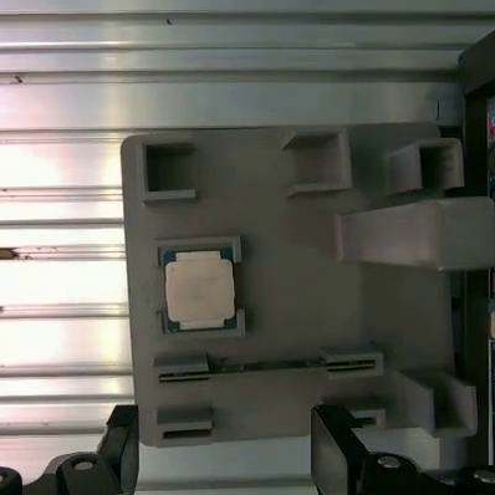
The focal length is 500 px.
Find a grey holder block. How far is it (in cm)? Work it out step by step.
Location: (428, 163)
Edge pixels: (387, 167), (462, 163)
Apparent size = sqrt((462 - 387)^2 + (167 - 163)^2) = 75 px
Physical size ≈ 4.5 cm
Depth = focal length * physical size / apparent size = 500 * 4.5 / 75 = 30.0 cm
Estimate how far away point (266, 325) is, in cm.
32.8
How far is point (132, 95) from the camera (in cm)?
33.5
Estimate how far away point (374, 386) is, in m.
0.329
